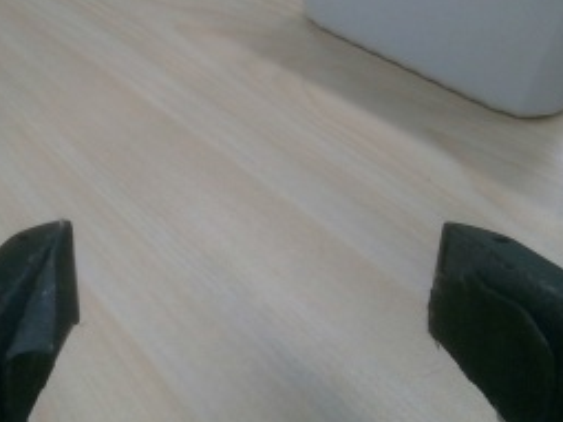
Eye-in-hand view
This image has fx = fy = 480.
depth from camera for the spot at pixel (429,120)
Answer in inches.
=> about 8.8 inches
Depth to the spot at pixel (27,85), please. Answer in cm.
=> about 25.2 centimetres
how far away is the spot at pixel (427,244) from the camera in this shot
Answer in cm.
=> about 18.6 centimetres
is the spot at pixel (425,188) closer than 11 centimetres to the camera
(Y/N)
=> N
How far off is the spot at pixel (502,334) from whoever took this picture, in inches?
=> about 3.3 inches
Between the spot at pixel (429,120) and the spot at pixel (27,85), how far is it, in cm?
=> about 21.0 centimetres
